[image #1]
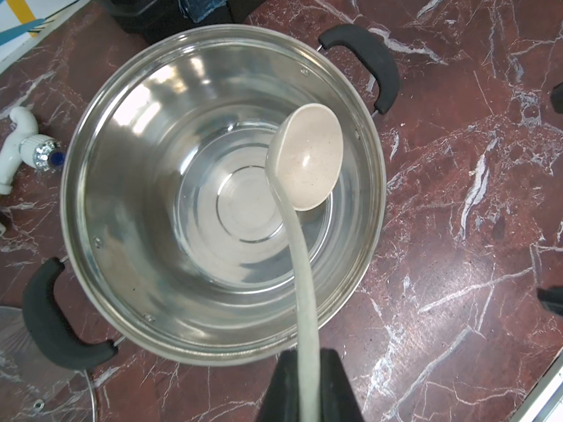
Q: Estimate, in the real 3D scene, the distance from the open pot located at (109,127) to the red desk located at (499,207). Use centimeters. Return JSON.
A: {"value_cm": 42.1}
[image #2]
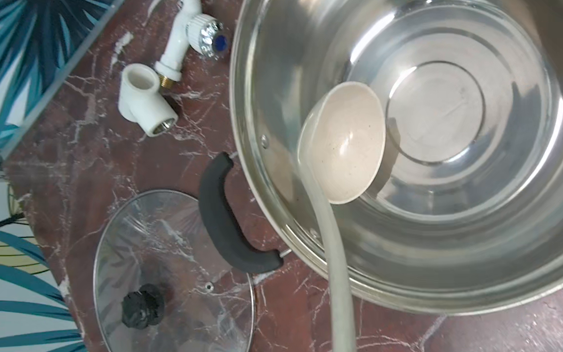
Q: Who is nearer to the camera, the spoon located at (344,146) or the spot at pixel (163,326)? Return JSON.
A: {"value": "spoon located at (344,146)"}
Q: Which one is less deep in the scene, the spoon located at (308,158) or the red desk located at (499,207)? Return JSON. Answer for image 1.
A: {"value": "spoon"}
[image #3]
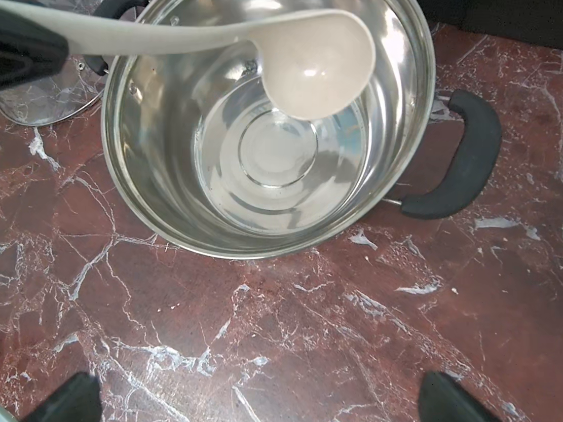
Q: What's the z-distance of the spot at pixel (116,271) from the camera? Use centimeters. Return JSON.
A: {"value_cm": 36.7}
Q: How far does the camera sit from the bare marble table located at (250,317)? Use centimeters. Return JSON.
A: {"value_cm": 33.3}
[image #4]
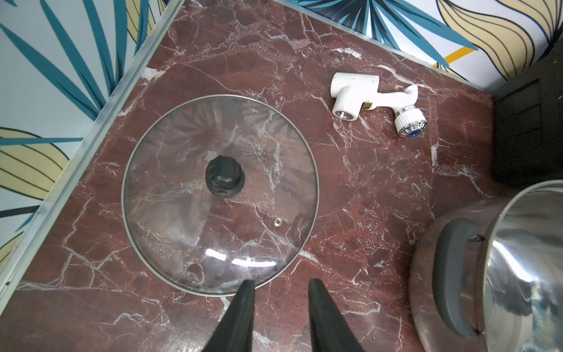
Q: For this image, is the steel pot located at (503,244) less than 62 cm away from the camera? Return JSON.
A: {"value": true}
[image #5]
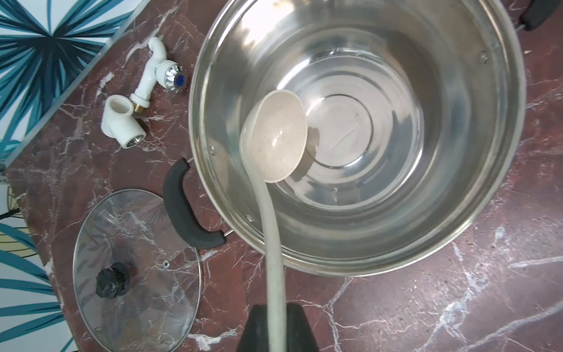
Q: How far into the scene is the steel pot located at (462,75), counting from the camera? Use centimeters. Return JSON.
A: {"value_cm": 21.6}
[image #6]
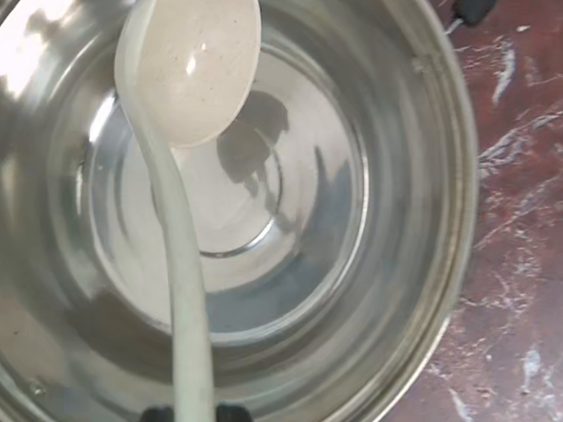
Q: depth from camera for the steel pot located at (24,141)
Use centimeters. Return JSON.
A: {"value_cm": 28.9}
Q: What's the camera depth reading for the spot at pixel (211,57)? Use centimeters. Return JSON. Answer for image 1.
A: {"value_cm": 26.8}
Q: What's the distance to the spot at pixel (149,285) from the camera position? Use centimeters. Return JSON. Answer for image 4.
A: {"value_cm": 22.4}
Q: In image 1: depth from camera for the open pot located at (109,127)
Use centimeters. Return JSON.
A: {"value_cm": 26.2}
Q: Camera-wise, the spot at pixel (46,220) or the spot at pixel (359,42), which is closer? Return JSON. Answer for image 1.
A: {"value": "spot at pixel (359,42)"}
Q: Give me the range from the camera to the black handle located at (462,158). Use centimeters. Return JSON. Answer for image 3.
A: {"value_cm": 21.3}
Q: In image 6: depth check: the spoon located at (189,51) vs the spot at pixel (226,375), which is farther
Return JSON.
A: {"value": "spot at pixel (226,375)"}
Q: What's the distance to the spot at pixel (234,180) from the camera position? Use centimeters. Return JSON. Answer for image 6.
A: {"value_cm": 35.3}
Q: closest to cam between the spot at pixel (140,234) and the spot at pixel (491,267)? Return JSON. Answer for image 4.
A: {"value": "spot at pixel (140,234)"}
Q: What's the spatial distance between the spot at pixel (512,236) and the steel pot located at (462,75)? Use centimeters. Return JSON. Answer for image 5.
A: {"value_cm": 17.4}
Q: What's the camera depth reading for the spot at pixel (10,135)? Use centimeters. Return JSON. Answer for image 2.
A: {"value_cm": 60.4}
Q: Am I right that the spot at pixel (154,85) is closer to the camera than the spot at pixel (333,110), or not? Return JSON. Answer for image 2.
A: {"value": false}
